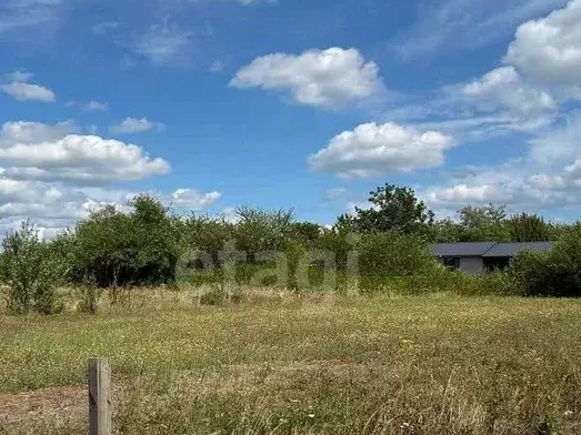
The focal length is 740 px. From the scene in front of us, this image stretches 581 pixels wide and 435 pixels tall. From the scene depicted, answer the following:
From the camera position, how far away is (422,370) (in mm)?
9719

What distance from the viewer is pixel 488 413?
7065 millimetres

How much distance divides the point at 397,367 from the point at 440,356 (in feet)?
5.65

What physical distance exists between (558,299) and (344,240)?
472 inches

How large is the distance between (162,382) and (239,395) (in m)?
1.50

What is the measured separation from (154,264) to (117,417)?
94.8 feet

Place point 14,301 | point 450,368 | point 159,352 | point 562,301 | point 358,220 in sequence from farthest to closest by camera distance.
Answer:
point 358,220
point 562,301
point 14,301
point 159,352
point 450,368

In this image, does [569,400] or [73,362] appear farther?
[73,362]

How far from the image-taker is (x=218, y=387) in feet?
26.8

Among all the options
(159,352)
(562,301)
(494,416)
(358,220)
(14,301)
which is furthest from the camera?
(358,220)

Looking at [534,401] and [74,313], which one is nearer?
[534,401]

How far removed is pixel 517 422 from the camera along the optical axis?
6.98 meters

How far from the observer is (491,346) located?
41.7ft

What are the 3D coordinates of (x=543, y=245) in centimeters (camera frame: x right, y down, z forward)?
(1907, 222, 5667)

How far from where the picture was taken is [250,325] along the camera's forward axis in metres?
17.4

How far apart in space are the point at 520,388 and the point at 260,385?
9.49 feet

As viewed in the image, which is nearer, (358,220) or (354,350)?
(354,350)

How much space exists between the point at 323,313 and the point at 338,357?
10648 millimetres

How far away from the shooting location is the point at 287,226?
4929cm

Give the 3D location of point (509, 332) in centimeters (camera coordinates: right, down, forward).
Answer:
(457, 242, 1555)

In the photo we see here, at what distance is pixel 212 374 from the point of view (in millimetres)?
9388

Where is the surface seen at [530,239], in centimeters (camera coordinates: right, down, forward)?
(2438, 232, 7648)

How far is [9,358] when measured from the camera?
36.1 ft
